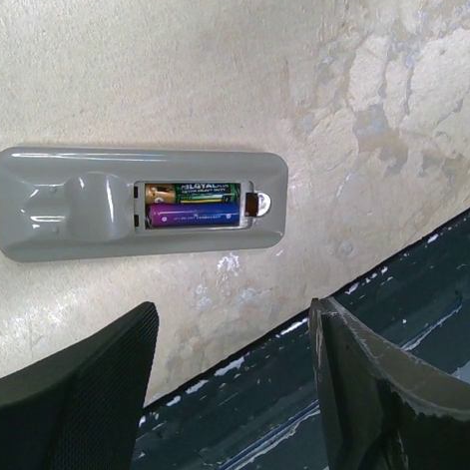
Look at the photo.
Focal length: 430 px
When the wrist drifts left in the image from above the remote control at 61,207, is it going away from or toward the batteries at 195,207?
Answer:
away from
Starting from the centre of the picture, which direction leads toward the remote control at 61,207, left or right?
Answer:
left
